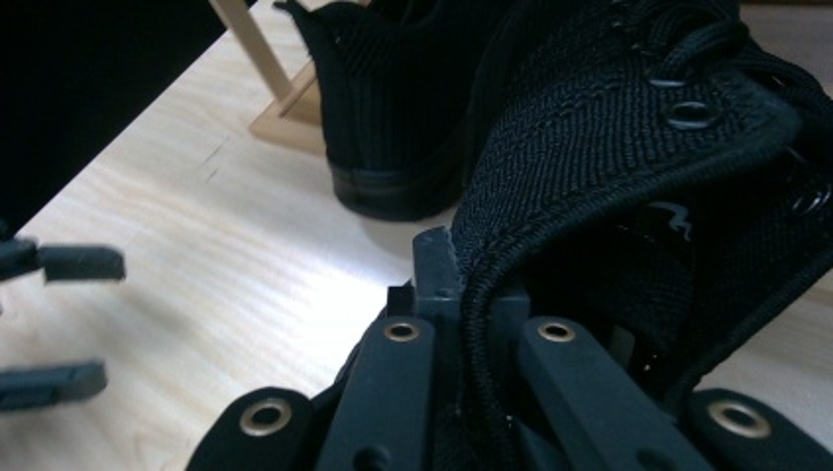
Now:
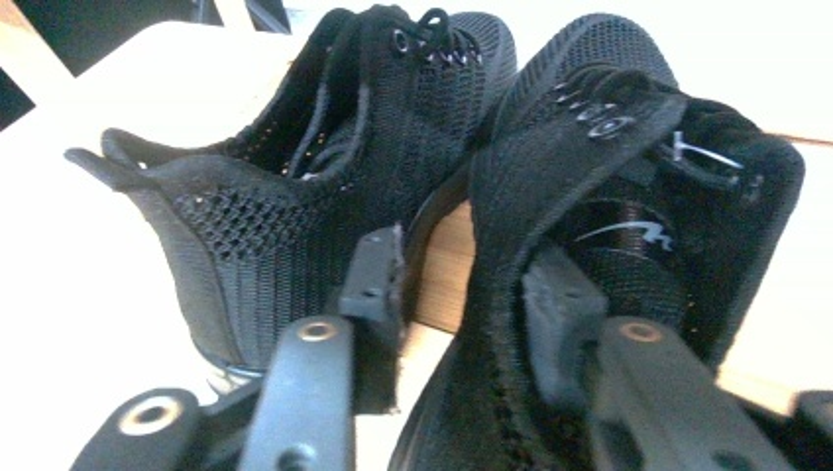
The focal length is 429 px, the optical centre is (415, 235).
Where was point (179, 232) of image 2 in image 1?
[329, 56]
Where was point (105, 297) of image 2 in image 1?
[265, 164]
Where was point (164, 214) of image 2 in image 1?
[322, 41]
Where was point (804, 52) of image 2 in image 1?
out of view
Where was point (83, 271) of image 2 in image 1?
[249, 149]
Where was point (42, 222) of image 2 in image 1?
[220, 121]
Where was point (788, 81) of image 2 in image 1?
out of view
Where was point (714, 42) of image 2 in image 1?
out of view
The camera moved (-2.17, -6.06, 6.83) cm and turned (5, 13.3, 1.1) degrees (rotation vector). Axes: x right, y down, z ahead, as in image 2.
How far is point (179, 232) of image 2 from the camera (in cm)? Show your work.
Match in image 1: (329, 56)
Lens distortion: small
With the camera's turn undone = (329, 56) rotated by (-5, -13.3, -1.1) degrees = (220, 89)
Parallax in y = 89 − 232 = -143 px
Pixels from centre = 89 − 235 = -146 px
Depth = (focal length × move down − pixels from centre × move ahead) ÷ parallax = (429 × (-6.06) − (-146) × 6.83) ÷ (-143) = (-2599.74 − (-997.18)) ÷ (-143) = -1602.56 ÷ (-143) = 11.2 cm
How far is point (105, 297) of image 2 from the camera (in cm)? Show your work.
Match in image 1: (265, 164)
Lens distortion: small
With the camera's turn undone = (265, 164) rotated by (-5, -13.3, -1.1) degrees = (142, 200)
Parallax in y = 200 − 297 = -97 px
Pixels from centre = 200 − 235 = -35 px
Depth = (focal length × move down − pixels from centre × move ahead) ÷ parallax = (429 × (-6.06) − (-35) × 6.83) ÷ (-97) = (-2599.74 − (-239.05)) ÷ (-97) = -2360.69 ÷ (-97) = 24.3 cm
